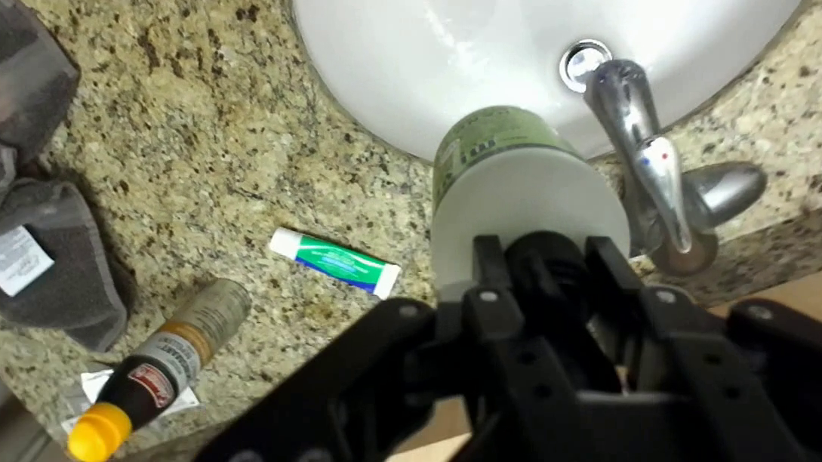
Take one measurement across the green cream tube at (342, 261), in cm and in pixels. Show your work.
Physical size ~ 11.6 cm
Opposite edges: (274, 232), (393, 283)
Size in pixels = sqrt((393 - 274)**2 + (283 - 232)**2) = 129 px
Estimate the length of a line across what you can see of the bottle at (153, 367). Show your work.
Physical size ~ 4.8 cm
Opposite edges: (136, 350), (179, 393)
Size in pixels = sqrt((179 - 136)**2 + (393 - 350)**2) = 61 px
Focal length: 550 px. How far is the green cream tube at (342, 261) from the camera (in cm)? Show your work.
Depth = focal length * physical size / size in pixels = 550 * 11.6 / 129 = 49.5 cm
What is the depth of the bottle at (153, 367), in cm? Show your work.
Depth = focal length * physical size / size in pixels = 550 * 4.8 / 61 = 43.3 cm
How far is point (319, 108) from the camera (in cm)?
46.8
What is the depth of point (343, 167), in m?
0.484
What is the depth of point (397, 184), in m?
0.484
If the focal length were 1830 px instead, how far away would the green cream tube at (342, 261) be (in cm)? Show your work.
Depth = focal length * physical size / size in pixels = 1830 * 11.6 / 129 = 164.6 cm
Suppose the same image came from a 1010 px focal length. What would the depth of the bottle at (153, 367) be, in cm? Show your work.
Depth = focal length * physical size / size in pixels = 1010 * 4.8 / 61 = 79.5 cm
